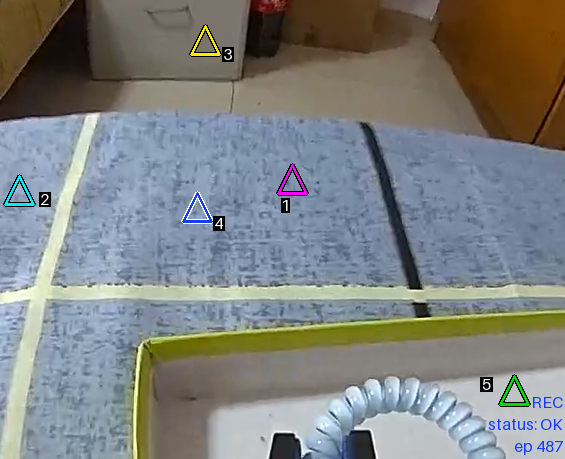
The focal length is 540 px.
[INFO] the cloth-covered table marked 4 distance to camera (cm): 24.2
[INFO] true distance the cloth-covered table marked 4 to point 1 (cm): 5.0
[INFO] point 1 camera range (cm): 26.3
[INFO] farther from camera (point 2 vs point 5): point 2
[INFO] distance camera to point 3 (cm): 122.9
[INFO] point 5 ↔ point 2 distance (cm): 23.9
